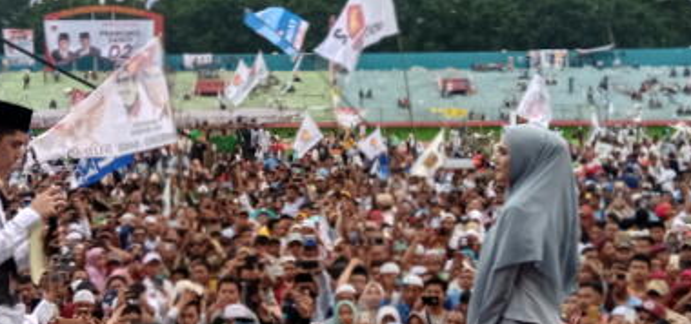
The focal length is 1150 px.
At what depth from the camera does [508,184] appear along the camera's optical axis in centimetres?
383

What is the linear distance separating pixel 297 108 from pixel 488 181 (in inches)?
1241

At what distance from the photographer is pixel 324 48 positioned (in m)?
18.4

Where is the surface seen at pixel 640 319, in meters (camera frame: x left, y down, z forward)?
(-1.82, 0.97, 7.22)

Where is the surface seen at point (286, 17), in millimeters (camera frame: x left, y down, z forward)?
(1116, -2723, 21757)

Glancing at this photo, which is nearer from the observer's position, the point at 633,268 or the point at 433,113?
the point at 633,268

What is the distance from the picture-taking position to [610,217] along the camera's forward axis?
13203 mm

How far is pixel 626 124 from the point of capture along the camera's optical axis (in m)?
48.4

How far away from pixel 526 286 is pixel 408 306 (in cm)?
485

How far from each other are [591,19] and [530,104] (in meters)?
60.3

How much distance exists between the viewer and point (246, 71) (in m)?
24.9

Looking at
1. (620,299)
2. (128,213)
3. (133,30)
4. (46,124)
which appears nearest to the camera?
(620,299)

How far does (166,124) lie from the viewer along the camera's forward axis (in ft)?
31.6

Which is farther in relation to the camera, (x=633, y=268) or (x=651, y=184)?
(x=651, y=184)

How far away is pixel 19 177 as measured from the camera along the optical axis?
18559 mm

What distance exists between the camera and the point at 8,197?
13648mm

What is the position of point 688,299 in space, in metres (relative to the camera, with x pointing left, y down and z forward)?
(-2.39, 0.96, 8.19)

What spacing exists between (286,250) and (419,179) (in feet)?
22.7

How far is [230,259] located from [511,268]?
21.1 ft

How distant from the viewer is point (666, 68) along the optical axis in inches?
2460

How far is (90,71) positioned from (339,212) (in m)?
47.3

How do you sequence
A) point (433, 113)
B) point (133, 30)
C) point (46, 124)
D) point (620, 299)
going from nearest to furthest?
point (620, 299) < point (133, 30) < point (46, 124) < point (433, 113)

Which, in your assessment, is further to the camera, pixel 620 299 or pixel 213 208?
pixel 213 208
